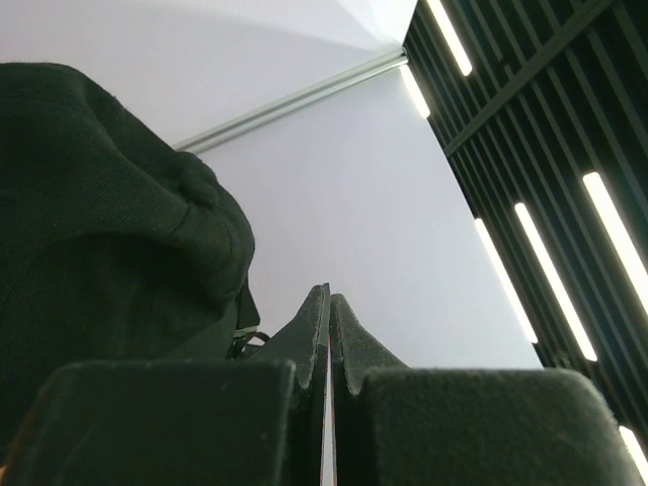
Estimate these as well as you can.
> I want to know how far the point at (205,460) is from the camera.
~2.9cm
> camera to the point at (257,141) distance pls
~83.8cm
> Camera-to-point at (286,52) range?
~66.5cm
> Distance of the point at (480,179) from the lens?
~313.2cm
